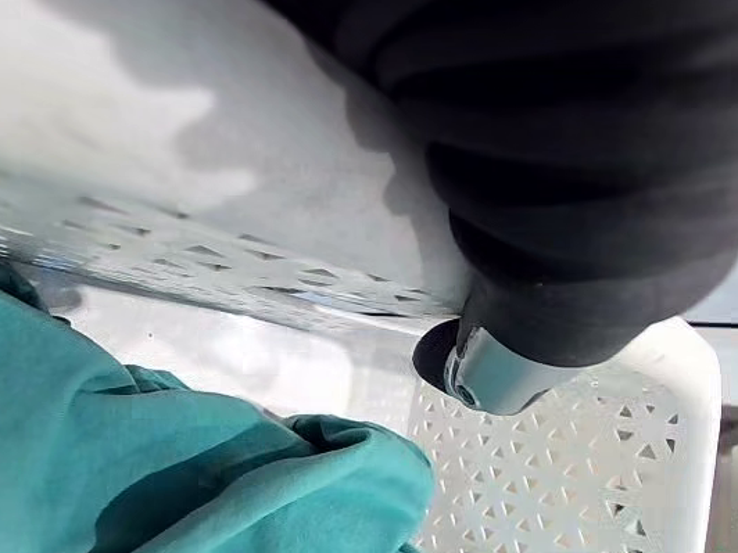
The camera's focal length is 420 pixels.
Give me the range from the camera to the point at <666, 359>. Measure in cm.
14.1 cm.
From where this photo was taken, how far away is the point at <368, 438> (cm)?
13.7 cm.
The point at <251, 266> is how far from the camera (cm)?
10.0 cm.
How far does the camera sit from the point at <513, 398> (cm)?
10.1 cm.
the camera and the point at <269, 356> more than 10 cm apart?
Yes.
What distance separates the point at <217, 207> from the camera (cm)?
6.7 cm.
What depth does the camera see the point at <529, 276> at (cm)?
6.6 cm.
